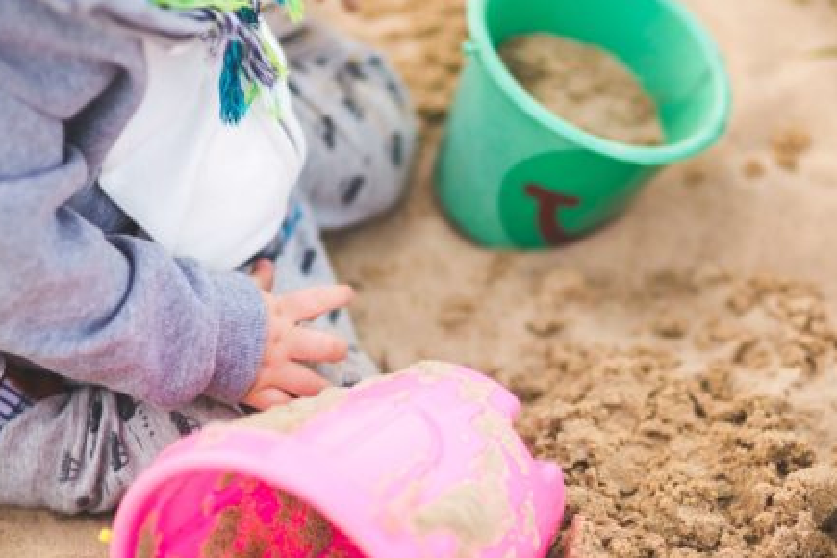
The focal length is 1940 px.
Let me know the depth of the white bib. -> 972 millimeters
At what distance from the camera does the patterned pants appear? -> 1157 millimeters
